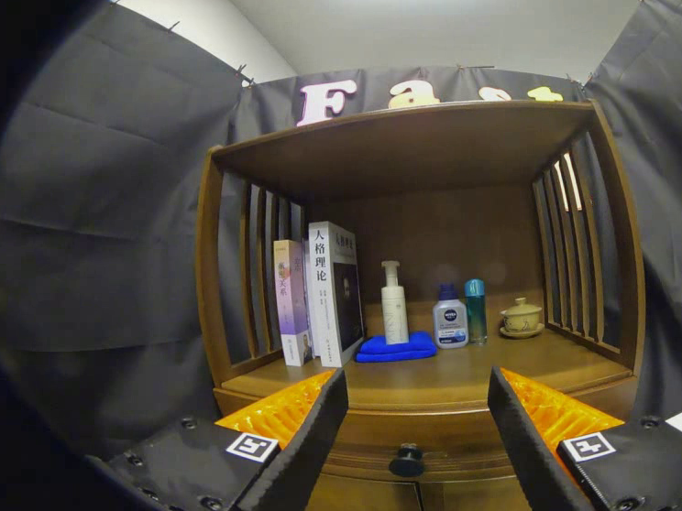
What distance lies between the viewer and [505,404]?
10.1 centimetres

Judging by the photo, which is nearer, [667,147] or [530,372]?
[530,372]

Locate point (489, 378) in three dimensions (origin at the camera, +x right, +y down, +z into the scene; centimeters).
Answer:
(18.0, 18.7, 32.3)

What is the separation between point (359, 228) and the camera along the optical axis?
68.8cm

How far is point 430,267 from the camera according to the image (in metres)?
0.626

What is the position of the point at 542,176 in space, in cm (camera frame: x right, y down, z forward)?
(39.7, -19.1, 49.0)

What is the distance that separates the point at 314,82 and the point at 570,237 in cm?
180.2

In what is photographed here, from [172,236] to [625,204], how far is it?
3.743 ft

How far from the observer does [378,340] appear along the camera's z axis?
548mm

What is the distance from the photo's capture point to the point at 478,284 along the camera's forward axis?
49.5 centimetres

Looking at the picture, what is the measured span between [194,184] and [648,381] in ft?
6.109

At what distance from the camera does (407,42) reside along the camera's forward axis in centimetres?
221.1

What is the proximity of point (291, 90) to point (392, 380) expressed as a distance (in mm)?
1786

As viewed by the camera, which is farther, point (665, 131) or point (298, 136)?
point (665, 131)

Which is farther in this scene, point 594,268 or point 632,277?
point 594,268

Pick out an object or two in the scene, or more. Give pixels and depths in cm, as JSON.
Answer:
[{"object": "blue-capped bottle", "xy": [450, 318], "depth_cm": 49.9}, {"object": "small lidded cup", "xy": [522, 318], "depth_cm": 46.3}, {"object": "countertop", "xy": [454, 370], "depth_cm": 38.0}, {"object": "folded blue cloth", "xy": [397, 347], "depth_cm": 47.9}, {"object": "wooden cabinet", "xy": [417, 178], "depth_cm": 55.6}, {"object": "white pump bottle", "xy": [393, 304], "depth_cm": 53.9}]

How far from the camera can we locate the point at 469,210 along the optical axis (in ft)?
1.994

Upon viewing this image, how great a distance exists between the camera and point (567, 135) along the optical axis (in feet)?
1.061
